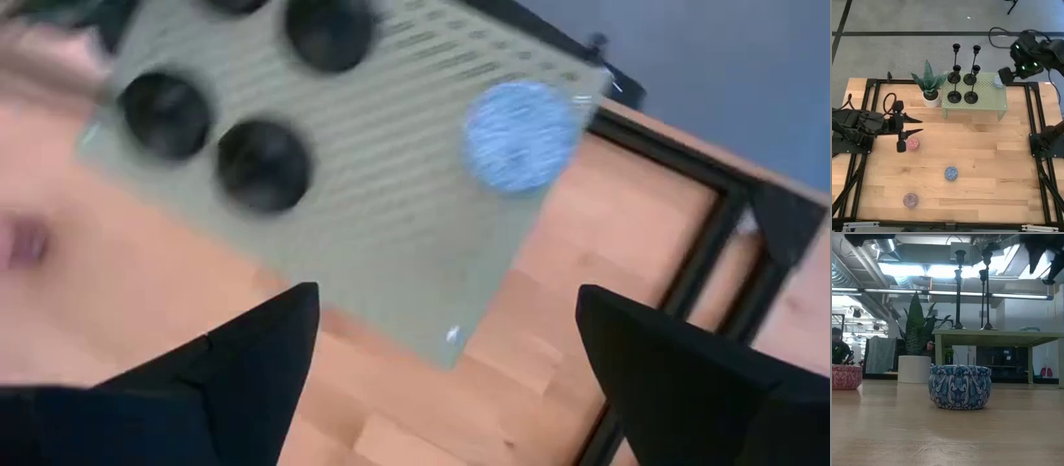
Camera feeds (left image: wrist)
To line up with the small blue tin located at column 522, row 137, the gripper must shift right.
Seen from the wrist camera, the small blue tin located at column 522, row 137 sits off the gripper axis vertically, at 23 millimeters up.
